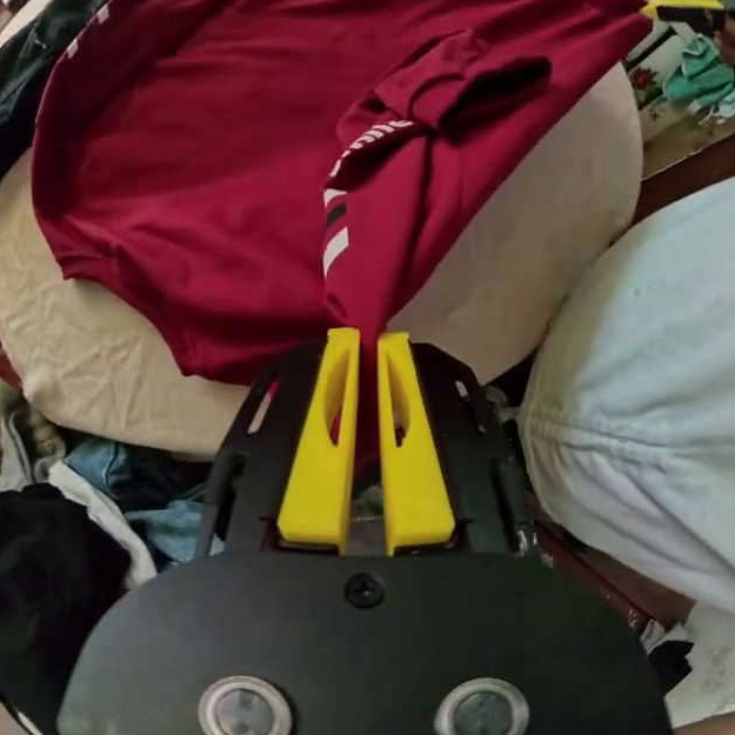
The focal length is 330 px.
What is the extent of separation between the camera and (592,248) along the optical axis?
34.4 centimetres

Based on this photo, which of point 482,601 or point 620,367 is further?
point 620,367

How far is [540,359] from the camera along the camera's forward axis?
327 mm

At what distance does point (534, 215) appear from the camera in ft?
1.075

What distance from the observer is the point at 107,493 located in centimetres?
27.2

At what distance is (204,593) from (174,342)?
10.50 inches

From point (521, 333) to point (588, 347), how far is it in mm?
94

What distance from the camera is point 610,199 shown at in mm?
347

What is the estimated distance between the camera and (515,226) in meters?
0.326

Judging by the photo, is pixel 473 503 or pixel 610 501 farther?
pixel 610 501

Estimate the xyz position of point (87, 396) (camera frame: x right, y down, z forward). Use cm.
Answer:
(-28.9, 3.7, 27.1)

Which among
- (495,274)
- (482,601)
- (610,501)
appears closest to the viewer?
(482,601)

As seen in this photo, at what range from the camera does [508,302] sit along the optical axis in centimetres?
33.0

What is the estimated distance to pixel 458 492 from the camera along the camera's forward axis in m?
0.072

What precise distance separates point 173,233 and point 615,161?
58.3 centimetres

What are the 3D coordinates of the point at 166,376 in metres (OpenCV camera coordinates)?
(-0.192, 0.012, 0.284)

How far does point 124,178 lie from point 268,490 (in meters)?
0.348

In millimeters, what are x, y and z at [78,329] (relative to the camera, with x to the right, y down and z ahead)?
(-302, -31, 266)

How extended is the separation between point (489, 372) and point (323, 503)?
29.9 centimetres

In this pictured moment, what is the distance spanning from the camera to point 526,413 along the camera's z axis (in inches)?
12.91

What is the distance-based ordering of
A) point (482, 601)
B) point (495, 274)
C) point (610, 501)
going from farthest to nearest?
1. point (495, 274)
2. point (610, 501)
3. point (482, 601)

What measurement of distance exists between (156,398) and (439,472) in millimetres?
303

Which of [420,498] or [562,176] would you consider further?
[562,176]
